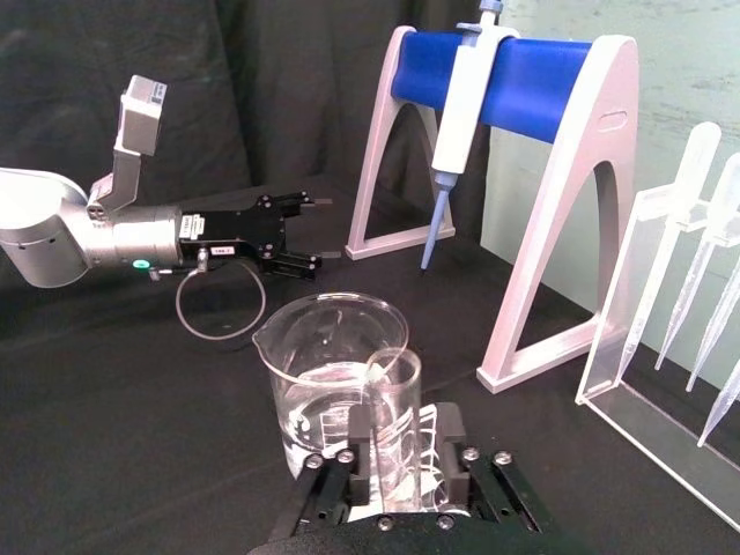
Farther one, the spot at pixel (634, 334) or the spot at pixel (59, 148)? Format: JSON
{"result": "spot at pixel (59, 148)"}
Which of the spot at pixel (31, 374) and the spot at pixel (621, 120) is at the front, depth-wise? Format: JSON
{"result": "spot at pixel (621, 120)"}
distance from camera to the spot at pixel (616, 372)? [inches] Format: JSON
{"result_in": 14.7}
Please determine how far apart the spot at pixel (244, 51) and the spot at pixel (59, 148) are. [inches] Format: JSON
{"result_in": 13.2}
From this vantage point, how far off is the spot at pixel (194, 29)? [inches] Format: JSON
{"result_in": 27.5}
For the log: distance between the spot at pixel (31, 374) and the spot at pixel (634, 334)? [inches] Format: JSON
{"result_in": 21.1}
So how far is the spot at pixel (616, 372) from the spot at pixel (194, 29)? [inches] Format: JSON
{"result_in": 29.1}
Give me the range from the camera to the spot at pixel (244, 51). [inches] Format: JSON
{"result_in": 30.0}
